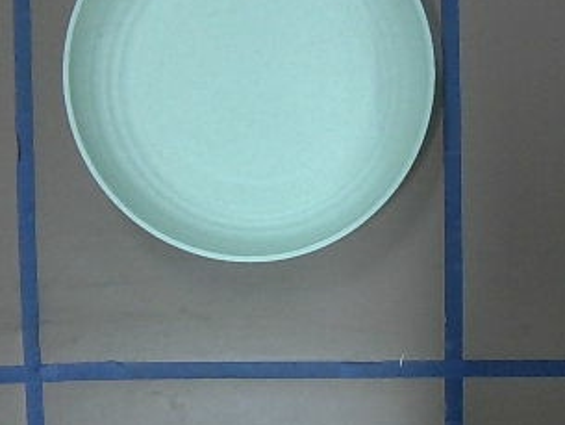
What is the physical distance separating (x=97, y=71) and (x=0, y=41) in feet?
0.208

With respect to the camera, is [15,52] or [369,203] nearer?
[369,203]

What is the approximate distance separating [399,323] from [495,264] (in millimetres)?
64

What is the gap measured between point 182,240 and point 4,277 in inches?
4.45

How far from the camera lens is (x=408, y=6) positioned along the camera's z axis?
0.472 metres

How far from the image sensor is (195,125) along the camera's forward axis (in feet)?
1.634

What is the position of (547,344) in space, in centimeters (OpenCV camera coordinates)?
(14.9, 7.4, 46.8)

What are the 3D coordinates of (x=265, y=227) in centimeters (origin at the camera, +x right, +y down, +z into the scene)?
(-0.9, 0.9, 48.7)

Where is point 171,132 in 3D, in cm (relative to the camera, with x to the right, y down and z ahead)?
(-6.2, -4.4, 49.9)

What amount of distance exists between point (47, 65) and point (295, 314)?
199 millimetres

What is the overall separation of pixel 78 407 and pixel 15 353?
48 millimetres

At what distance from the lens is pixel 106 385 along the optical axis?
502mm

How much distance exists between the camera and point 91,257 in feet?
1.660

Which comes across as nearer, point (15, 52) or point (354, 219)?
point (354, 219)

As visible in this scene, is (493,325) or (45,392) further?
(45,392)

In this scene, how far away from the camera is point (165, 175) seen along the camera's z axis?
498mm

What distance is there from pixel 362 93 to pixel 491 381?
0.178 m

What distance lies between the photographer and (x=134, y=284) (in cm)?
50.2

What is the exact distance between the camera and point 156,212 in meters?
0.488

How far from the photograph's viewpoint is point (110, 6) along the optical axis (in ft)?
1.627

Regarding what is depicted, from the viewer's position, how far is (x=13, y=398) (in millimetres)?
509
